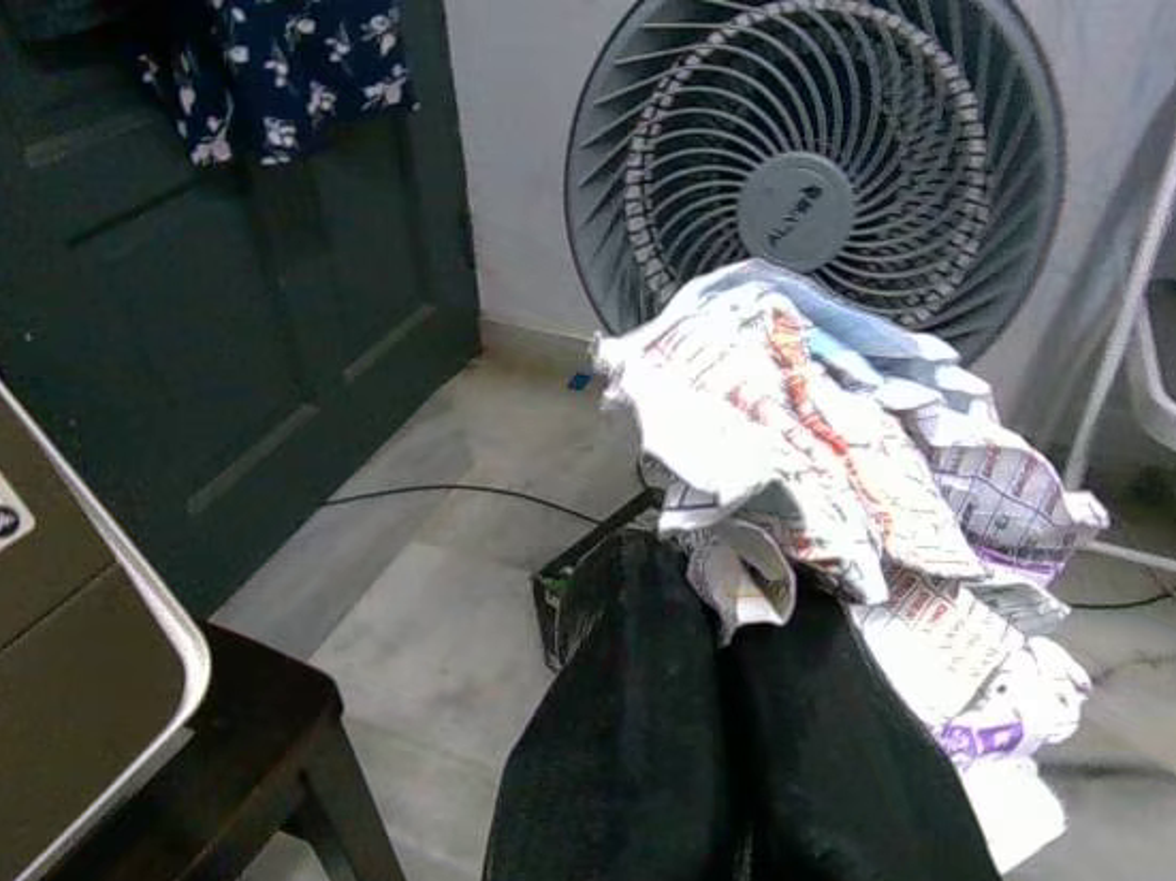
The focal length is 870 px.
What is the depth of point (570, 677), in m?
0.068
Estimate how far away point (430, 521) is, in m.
1.227
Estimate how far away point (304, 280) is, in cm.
111.5
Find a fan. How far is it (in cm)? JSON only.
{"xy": [871, 148], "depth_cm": 44.2}
